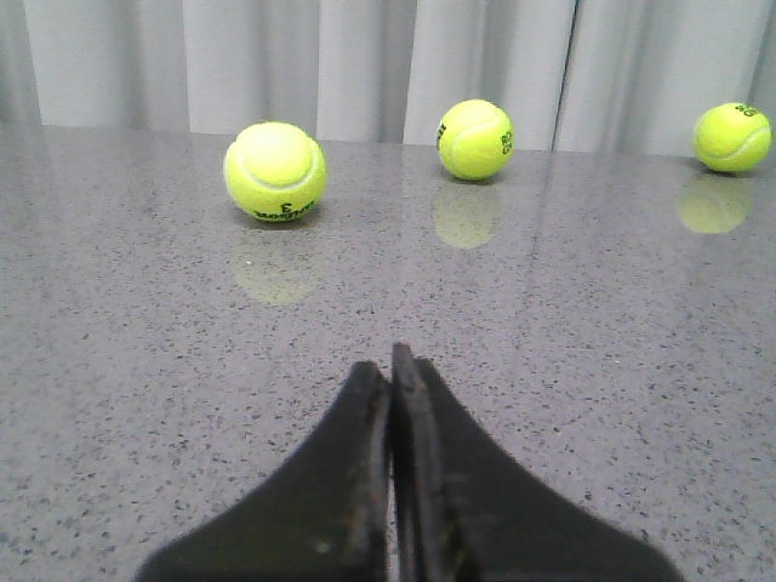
Could you tell me the width of the ball @ x=275, y=176?
=> Approximately 2.6 inches.
How far away from the viewer does the ball @ x=275, y=176 sit?
=> Approximately 14.8 inches.
